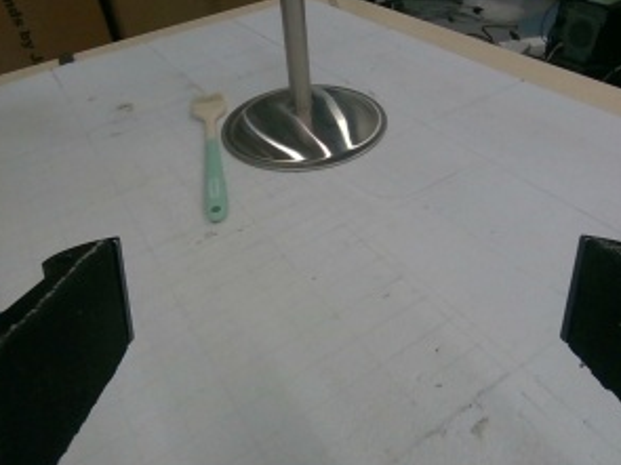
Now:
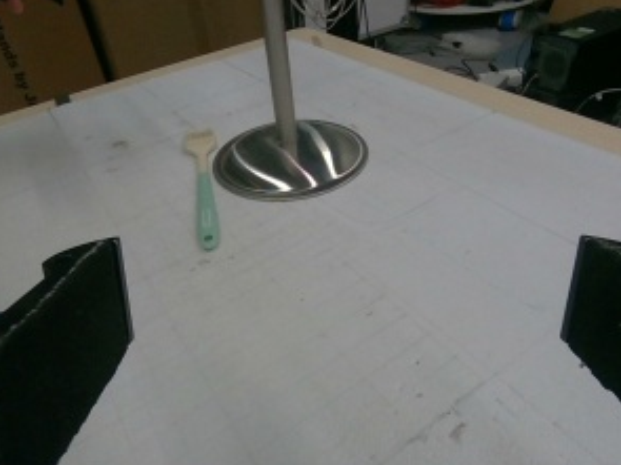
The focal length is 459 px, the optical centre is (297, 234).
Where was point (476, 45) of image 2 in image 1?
[498, 11]
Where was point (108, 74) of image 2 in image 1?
[115, 33]
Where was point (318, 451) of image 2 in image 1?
[329, 442]
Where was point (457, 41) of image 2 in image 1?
[478, 6]
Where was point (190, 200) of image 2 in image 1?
[197, 169]
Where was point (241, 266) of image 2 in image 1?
[249, 240]
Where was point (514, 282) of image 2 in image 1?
[543, 266]
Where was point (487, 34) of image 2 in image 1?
[509, 0]
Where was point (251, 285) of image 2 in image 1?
[260, 260]
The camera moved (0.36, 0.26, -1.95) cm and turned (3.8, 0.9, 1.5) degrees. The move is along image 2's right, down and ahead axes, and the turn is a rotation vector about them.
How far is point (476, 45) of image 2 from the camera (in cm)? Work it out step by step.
Same point in image 1: (498, 11)
Lens distortion: small
Corrected for the turn = (498, 11) rotated by (-3.8, -0.9, -1.5) degrees = (478, 44)
Shift in x = 478 - 476 = 2 px, too small to triangulate
Depth ≈ 245.0 cm
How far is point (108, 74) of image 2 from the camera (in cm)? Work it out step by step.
Same point in image 1: (115, 33)
Lens distortion: small
Corrected for the turn = (115, 33) rotated by (-3.8, -0.9, -1.5) degrees = (107, 72)
Shift in y = 72 - 74 = -2 px, too small to triangulate
Depth ≈ 182.9 cm
